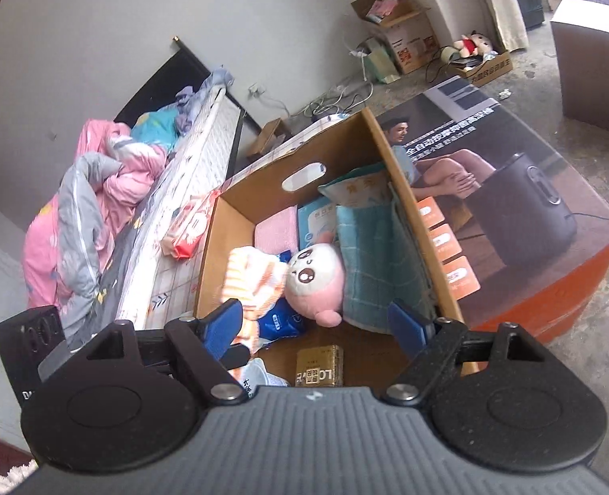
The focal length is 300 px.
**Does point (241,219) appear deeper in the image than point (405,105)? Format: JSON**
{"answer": false}

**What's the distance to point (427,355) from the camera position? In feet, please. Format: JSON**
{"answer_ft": 0.2}

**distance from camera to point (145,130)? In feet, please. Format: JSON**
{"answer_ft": 4.7}

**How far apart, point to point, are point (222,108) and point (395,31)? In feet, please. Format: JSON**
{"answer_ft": 3.7}

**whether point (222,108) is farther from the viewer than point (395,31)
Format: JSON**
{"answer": true}

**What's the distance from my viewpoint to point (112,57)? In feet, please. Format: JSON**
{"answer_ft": 4.9}

